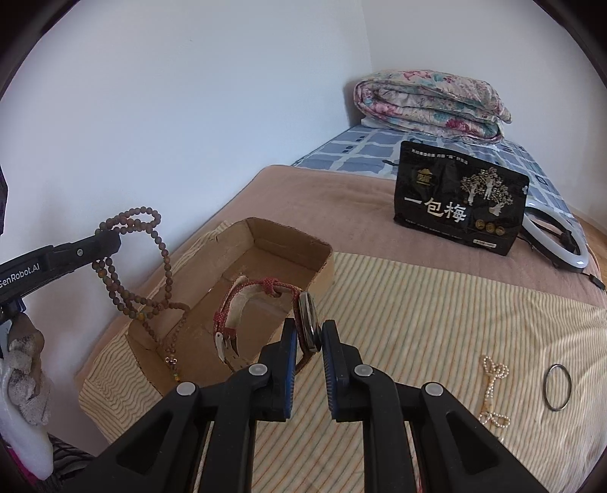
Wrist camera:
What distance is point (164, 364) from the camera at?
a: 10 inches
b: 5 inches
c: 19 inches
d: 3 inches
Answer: a
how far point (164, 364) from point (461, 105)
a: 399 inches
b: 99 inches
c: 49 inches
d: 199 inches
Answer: c
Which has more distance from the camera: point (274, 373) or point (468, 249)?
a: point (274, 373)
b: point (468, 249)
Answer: b
